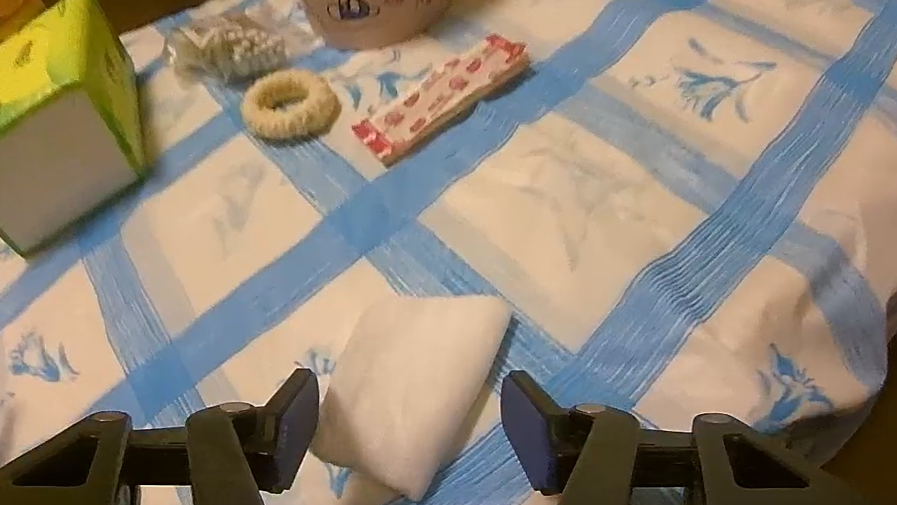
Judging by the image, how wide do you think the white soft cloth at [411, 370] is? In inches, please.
approximately 1.8in
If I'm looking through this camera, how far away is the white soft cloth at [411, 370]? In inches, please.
approximately 7.0in
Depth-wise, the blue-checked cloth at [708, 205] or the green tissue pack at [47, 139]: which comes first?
the blue-checked cloth
